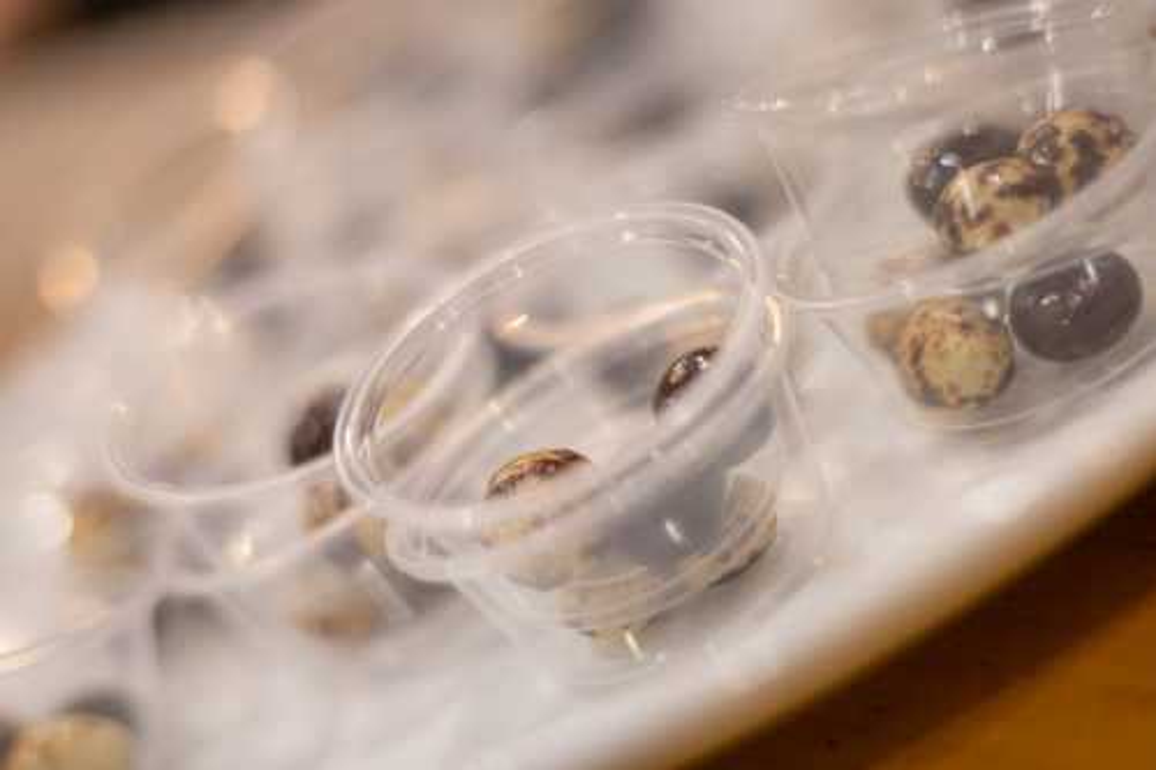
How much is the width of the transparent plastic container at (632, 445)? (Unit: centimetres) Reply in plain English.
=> The true width of the transparent plastic container at (632, 445) is 8.7 cm.
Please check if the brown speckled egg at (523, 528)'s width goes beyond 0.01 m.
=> Yes.
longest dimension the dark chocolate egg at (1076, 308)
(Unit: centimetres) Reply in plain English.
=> The estimate for the length of the dark chocolate egg at (1076, 308) is 2.5 cm.
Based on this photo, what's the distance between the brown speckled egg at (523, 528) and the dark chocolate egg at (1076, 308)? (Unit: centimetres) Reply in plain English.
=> Taking depth into account, the brown speckled egg at (523, 528) and the dark chocolate egg at (1076, 308) are 11.0 cm apart.
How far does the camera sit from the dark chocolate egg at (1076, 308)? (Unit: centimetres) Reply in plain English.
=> In this image, the depth of the dark chocolate egg at (1076, 308) is roughly 37.2 cm.
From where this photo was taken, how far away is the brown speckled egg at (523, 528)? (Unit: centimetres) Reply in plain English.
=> The brown speckled egg at (523, 528) sits 36.4 cm from the camera.
